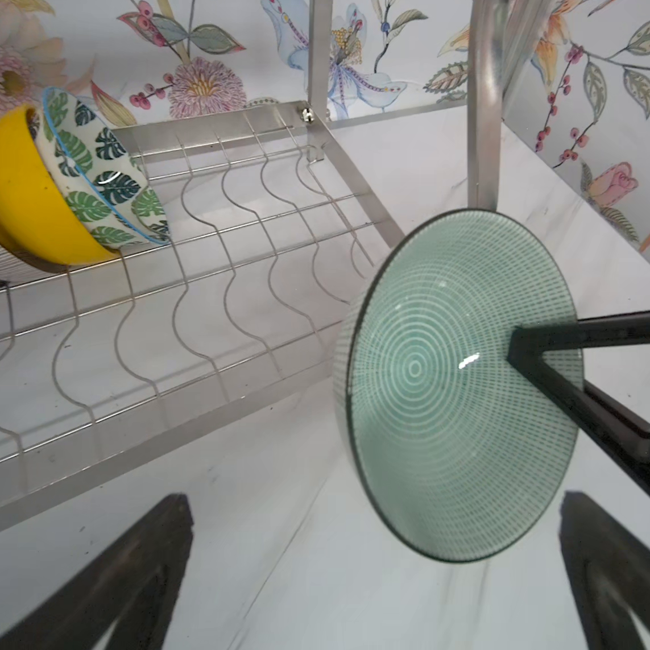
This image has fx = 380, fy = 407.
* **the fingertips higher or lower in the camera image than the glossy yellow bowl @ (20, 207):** lower
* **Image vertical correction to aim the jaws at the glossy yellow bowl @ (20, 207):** up
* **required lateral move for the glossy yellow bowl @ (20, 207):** left
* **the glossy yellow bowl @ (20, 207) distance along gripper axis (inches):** 7.0
